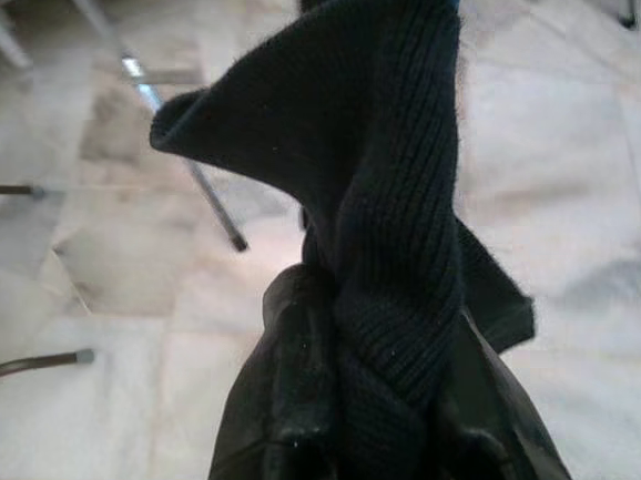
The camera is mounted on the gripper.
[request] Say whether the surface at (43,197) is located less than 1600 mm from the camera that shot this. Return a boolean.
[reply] True
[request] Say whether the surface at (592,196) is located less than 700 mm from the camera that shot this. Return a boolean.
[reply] False
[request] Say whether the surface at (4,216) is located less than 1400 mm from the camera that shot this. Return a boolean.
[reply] True
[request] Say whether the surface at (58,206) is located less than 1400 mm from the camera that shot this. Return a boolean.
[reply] True
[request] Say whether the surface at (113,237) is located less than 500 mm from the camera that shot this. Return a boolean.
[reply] False
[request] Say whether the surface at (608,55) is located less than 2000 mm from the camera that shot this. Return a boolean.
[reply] True
